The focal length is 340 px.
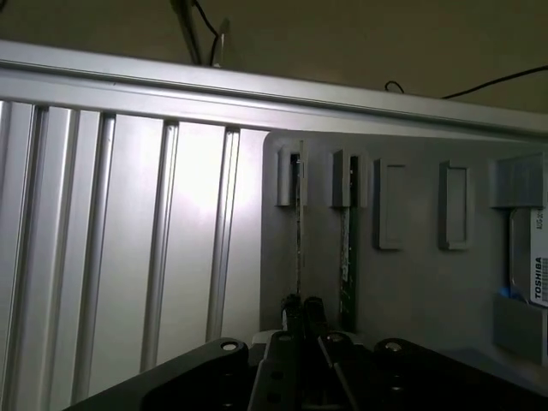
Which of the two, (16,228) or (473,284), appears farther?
(473,284)

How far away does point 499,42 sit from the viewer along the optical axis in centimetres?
114.2

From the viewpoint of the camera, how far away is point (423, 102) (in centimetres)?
23.5

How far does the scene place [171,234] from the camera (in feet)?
0.704

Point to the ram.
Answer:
[299, 248]

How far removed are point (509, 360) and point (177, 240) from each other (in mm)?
236

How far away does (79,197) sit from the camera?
20.8cm

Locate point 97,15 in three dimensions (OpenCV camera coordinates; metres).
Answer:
(-0.534, -0.586, 1.009)

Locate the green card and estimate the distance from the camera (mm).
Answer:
(347, 248), 203 mm

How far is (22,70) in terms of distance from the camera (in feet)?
0.680

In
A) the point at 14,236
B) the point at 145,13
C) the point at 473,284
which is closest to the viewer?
the point at 14,236

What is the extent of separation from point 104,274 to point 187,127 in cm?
10.6

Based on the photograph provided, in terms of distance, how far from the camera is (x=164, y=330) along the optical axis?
0.212 m

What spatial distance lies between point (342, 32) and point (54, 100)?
1077 mm

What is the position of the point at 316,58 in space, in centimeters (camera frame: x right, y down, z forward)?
(13.7, -48.2, 107.3)

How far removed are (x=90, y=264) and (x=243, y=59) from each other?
97.5 centimetres

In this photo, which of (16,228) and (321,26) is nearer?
(16,228)

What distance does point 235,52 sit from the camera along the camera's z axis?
3.424 feet

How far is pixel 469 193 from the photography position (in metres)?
0.218
